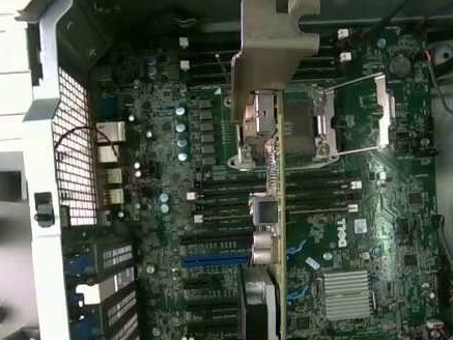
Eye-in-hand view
Query: Is the small finned heatsink's width bigger than 2.9 cm? Reply YES or NO.
Result: YES.
Query: How far back from the lens is the gpu? Use centimetres.
Result: 14.5 cm.
Query: What depth does the camera see the motherboard at? Use centimetres.
Result: 38.3 cm.
Query: How far into the scene is the small finned heatsink, counting from the camera? Use centimetres.
Result: 38.0 cm.
